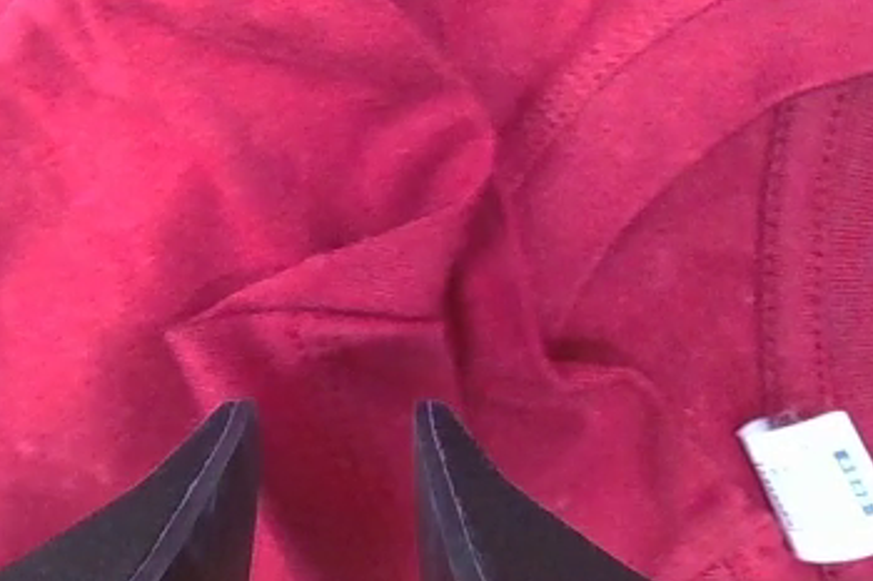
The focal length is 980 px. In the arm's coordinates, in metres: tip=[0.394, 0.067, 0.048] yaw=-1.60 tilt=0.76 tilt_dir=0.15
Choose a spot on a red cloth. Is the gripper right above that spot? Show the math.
Red cloth: pixel (273, 53)
Spot straight below the gripper: (345, 408)
Error right in the image: about -0.009 m
Error up in the image: about 0.056 m
Image right, in the arm's axes = (cos(yaw), sin(yaw)) = (cos(-1.60), sin(-1.60)) = (-0.029, -1.000)
Image up, in the arm's axes = (-sin(yaw), cos(yaw)) = (1.000, -0.029)
Move = error right * image right + error up * image up = -0.009 * (-0.029, -1.000) + 0.056 * (1.000, -0.029) = (0.056, 0.007) m
New position = tip + move = (0.394, 0.067) + (0.056, 0.007) = (0.450, 0.074) m
Distance to move = sqrt(0.056^2 + 0.007^2) = 0.056 m
Lined up (within 0.02 m)? 0.056 >= 0.02, so no
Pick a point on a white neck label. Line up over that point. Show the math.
White neck label: pixel (831, 502)
Spot straight below the gripper: (345, 408)
Error right in the image: about 0.080 m
Error up in the image: about -0.018 m
Image right, in the arm's axes = (cos(yaw), sin(yaw)) = (cos(-1.60), sin(-1.60)) = (-0.029, -1.000)
Image up, in the arm's axes = (-sin(yaw), cos(yaw)) = (1.000, -0.029)
Move = error right * image right + error up * image up = 0.080 * (-0.029, -1.000) + (-0.018) * (1.000, -0.029) = (-0.020, -0.079) m
New position = tip + move = (0.394, 0.067) + (-0.020, -0.079) = (0.374, -0.012) m
Distance to move = sqrt((-0.020)^2 + (-0.079)^2) = 0.081 m
Lined up already (within 0.02 m)? 0.081 >= 0.02, so no
